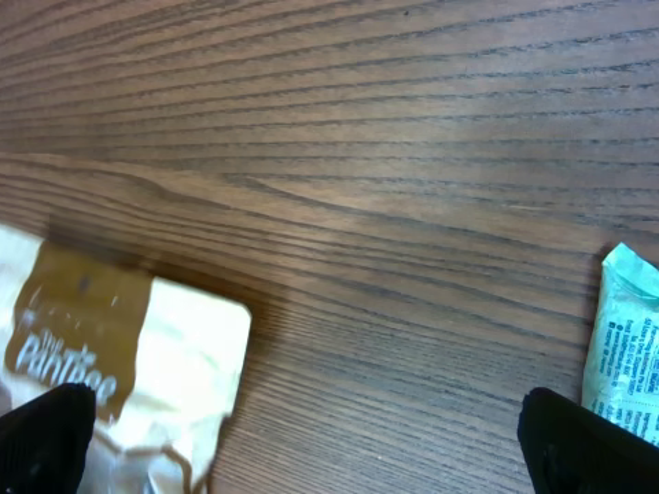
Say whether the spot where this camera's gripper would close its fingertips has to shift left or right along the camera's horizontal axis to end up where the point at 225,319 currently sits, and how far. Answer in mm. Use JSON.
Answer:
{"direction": "left", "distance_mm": 43}

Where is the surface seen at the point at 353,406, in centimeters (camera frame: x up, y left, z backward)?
(-7.2, -1.1, -20.0)

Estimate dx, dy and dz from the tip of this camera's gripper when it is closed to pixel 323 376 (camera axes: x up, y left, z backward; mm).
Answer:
(-25, -2, -109)

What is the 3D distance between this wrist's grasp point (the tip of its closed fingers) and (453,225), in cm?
10.2

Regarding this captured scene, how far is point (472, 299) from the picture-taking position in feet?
0.571

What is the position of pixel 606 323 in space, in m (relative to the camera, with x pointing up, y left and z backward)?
(-0.024, -0.087, -0.143)

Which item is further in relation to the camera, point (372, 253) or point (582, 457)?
point (372, 253)

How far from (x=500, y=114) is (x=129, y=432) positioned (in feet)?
0.710

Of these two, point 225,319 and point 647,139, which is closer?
point 647,139

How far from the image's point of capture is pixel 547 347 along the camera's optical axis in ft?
0.548

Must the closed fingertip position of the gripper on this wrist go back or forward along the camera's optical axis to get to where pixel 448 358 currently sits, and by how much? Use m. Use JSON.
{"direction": "forward", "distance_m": 0.086}

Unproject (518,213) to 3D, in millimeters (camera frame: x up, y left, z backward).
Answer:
(12, -68, -163)

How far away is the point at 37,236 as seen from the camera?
257 millimetres

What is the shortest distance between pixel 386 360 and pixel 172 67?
16.5cm

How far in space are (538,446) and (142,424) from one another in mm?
186

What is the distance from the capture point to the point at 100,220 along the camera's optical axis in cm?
23.7

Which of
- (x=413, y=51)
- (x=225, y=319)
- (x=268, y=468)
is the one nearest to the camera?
(x=413, y=51)

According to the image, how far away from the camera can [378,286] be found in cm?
18.7

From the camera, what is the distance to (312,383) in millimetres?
206

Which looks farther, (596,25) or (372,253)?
(372,253)

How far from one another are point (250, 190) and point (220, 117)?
36 millimetres

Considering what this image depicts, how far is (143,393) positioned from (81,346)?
38mm

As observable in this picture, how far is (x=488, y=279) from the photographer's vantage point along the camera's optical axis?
17.1 cm

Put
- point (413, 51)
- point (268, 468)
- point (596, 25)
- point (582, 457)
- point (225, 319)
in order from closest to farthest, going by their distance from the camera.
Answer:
point (582, 457), point (596, 25), point (413, 51), point (225, 319), point (268, 468)

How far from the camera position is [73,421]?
0.281 ft

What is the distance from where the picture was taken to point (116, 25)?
0.213m

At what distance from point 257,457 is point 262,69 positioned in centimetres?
18.7
